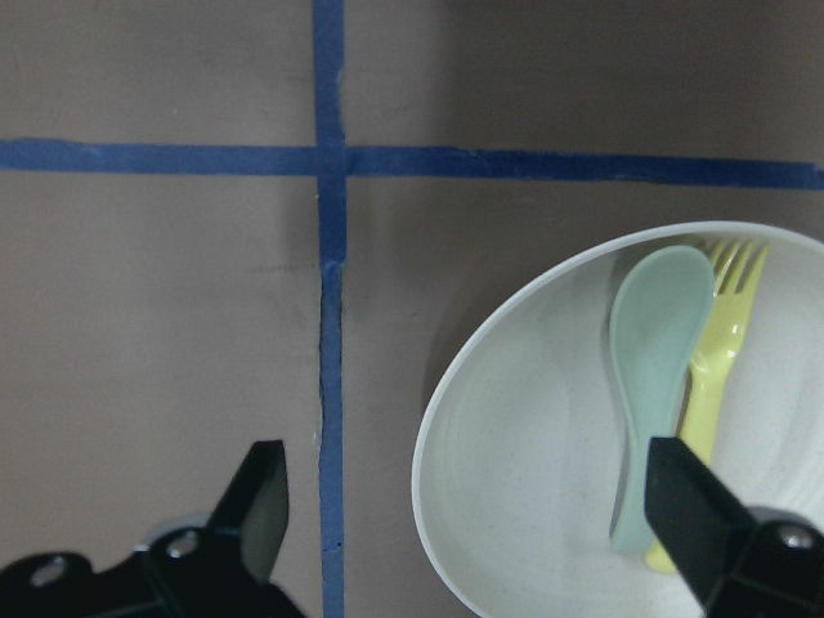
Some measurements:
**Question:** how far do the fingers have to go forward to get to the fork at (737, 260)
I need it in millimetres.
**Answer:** around 69 mm

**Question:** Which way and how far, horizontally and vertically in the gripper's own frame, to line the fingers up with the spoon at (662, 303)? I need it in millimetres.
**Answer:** 73 mm to the right, 28 mm up

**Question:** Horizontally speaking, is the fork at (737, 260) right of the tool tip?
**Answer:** yes

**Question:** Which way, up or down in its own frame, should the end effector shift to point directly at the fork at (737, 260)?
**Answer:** up

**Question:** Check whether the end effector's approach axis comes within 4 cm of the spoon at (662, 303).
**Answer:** no

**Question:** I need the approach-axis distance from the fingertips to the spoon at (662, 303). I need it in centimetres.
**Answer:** around 6.5 cm

